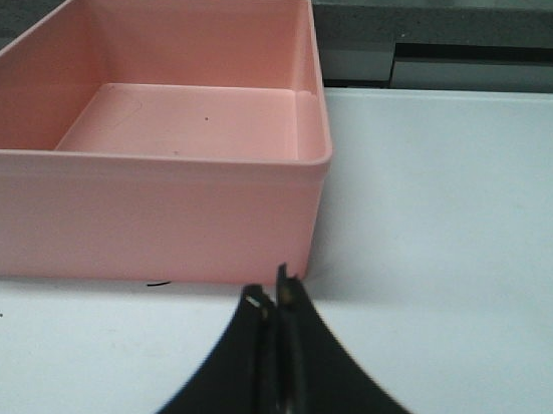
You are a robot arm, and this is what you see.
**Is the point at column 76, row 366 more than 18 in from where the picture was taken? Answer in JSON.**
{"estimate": false}

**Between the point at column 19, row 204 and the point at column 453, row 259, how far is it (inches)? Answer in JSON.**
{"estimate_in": 11.0}

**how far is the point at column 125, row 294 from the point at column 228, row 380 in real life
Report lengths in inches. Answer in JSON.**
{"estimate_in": 10.0}

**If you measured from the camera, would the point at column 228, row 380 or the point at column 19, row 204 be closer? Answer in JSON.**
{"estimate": "point at column 228, row 380"}

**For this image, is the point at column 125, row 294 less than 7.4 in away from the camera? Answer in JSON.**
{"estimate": false}

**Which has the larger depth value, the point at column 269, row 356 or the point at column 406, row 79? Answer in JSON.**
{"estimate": "point at column 406, row 79"}

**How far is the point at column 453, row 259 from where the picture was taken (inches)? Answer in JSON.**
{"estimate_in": 13.8}

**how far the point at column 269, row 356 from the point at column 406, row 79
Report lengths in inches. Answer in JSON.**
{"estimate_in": 21.1}

